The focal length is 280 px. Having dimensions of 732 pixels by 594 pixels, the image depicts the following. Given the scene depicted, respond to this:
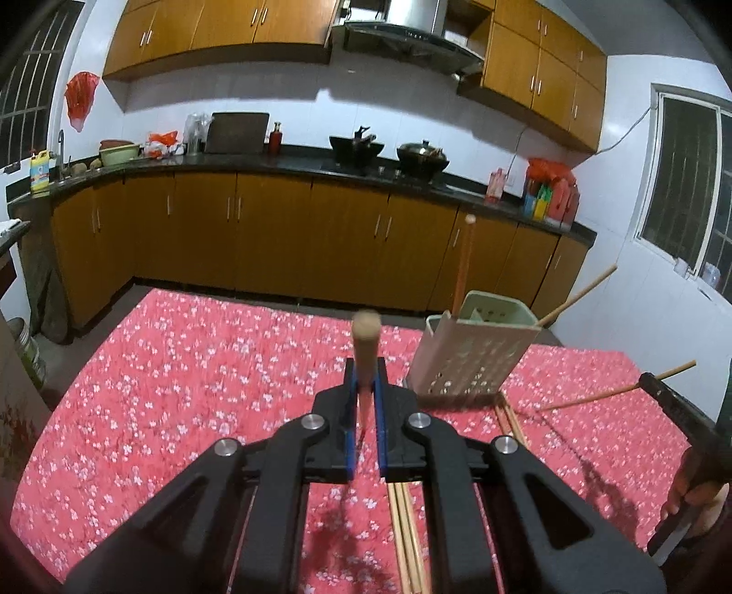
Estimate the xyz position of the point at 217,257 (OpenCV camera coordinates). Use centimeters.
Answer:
(-80.6, -22.4, 138.1)

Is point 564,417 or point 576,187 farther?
point 576,187

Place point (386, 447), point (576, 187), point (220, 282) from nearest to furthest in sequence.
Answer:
point (386, 447) → point (220, 282) → point (576, 187)

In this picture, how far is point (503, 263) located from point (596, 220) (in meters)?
0.94

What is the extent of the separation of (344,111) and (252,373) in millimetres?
1780

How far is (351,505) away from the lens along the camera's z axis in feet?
0.70

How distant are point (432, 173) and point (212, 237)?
128.9cm

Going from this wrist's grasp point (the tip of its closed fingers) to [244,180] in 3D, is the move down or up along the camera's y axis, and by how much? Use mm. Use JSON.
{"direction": "up", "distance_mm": 610}

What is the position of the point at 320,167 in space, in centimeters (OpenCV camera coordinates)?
(-22.8, -66.5, 131.4)

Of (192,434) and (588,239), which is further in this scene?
(588,239)

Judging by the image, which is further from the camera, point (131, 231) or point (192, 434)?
point (131, 231)

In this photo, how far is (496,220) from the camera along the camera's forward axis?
4.677 feet

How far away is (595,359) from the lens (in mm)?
525

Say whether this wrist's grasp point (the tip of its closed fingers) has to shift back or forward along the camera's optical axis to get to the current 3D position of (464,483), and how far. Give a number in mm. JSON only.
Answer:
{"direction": "back", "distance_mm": 81}

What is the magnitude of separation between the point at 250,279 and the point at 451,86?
6.050 feet

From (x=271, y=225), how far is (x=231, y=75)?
4.011 feet

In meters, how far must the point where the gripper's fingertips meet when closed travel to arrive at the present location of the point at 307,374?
0.24

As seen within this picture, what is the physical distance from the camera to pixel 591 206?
5.008 ft

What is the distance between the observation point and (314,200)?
1.30 meters

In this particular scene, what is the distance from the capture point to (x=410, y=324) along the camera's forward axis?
164.5 cm

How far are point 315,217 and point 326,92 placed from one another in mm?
940

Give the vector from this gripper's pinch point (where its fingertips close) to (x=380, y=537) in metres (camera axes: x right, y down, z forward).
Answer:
(0.015, 0.183, 0.056)

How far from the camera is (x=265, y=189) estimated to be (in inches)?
48.64

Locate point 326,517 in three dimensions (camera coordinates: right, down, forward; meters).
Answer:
(-0.035, 0.200, 0.198)

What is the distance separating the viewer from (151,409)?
0.773 feet

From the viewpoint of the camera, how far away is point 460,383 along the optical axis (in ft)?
1.06

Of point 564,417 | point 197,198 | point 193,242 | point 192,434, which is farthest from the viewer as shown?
point 193,242
